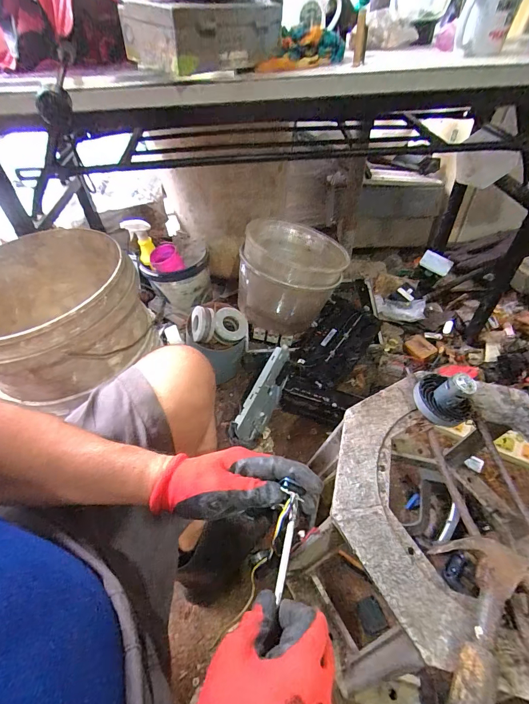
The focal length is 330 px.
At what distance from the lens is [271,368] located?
2.689 feet

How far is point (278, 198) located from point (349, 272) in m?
0.40

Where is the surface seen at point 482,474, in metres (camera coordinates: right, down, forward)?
(0.535, 0.302, 0.821)

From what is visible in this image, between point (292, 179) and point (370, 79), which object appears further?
point (292, 179)

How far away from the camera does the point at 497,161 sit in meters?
0.79

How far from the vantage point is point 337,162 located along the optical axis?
1218mm

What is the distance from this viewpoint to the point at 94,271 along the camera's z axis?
0.69 m

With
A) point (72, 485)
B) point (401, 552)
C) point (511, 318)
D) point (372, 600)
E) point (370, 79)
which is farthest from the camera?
point (511, 318)

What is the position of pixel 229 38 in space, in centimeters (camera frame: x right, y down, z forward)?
(-5.3, -48.0, 51.2)

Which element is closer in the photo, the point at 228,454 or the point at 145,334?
the point at 228,454

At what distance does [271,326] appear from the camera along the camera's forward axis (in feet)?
3.25

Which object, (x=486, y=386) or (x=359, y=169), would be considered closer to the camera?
(x=486, y=386)

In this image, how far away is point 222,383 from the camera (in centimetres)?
101.7

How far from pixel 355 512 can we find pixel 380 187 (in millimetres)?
1257

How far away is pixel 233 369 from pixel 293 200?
89.1cm

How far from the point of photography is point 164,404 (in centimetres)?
44.6

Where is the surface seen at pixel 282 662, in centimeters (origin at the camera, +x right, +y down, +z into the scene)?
(1.3, 21.9, 23.6)

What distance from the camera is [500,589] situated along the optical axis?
14.10 inches

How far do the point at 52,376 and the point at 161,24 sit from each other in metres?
0.53

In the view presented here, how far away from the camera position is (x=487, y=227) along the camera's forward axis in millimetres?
1302

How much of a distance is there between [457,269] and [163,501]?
4.322ft

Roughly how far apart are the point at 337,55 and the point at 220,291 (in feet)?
2.98

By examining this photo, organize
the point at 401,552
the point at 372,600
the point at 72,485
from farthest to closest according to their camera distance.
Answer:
the point at 372,600 > the point at 401,552 > the point at 72,485
